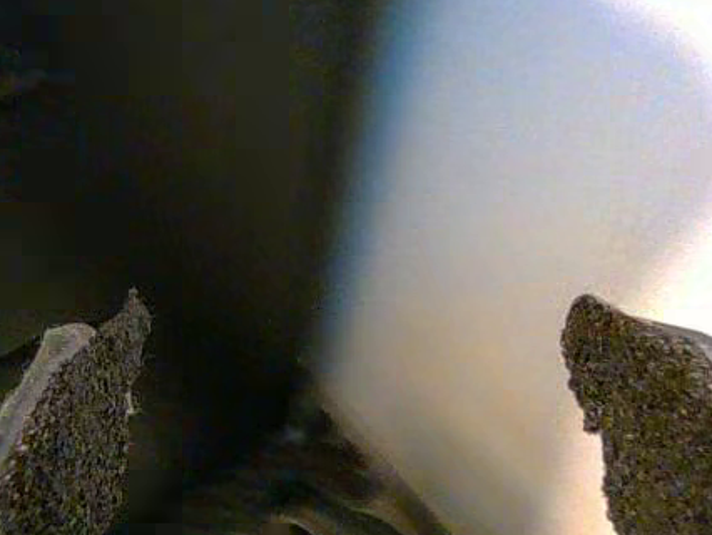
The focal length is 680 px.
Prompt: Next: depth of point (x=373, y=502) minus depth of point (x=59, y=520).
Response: 76.1 cm

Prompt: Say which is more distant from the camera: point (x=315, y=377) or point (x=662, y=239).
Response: point (x=315, y=377)

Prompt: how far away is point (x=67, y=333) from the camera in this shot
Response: 8.8 cm

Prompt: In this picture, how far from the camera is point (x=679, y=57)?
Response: 36.6 cm

